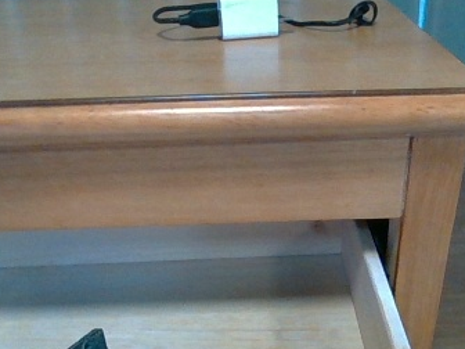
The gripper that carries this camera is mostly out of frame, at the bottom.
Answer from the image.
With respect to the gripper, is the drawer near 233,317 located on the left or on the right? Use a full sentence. In this image, the drawer near 233,317 sits on the gripper's left.
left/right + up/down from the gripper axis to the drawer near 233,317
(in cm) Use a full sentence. The sideways and vertical offset from the gripper's axis to the drawer near 233,317 is 5 centimetres left and 23 centimetres down.
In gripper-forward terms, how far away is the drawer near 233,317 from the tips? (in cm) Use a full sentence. To be level with the drawer near 233,317, the gripper must still advance 28 centimetres.
